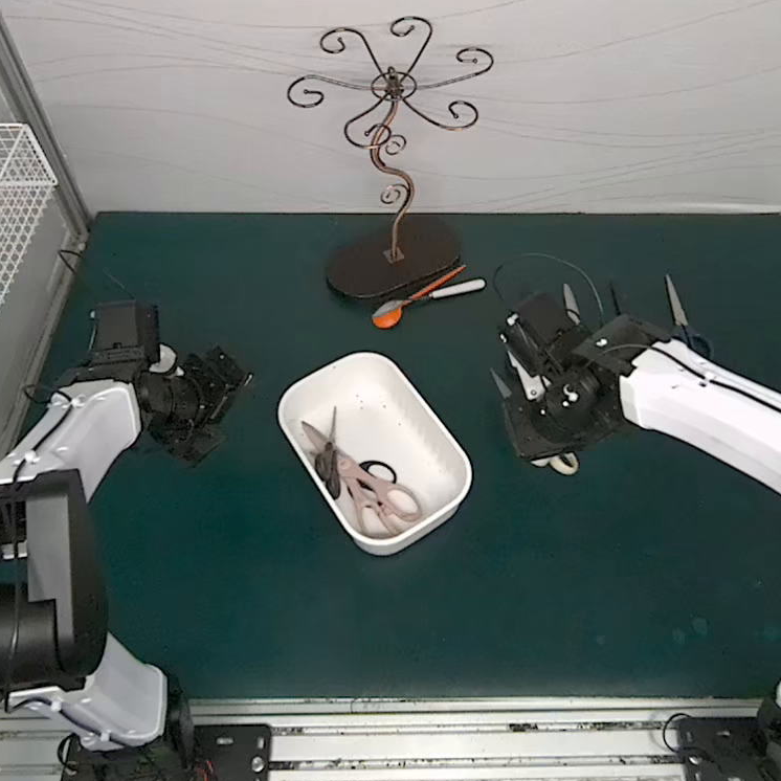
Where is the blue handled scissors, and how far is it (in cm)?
(679, 315), 111.5 cm
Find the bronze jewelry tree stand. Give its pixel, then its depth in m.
(404, 259), 1.165 m
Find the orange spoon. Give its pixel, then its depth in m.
(386, 315), 1.108 m
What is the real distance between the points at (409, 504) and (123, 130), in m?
0.68
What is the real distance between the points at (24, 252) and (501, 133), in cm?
69.9
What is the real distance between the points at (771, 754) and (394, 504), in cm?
44.6
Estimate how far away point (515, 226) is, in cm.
123.0
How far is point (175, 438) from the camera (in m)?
0.84
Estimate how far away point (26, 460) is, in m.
0.52
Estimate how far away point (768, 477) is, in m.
0.54
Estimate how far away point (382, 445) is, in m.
0.98
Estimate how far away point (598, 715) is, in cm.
78.9
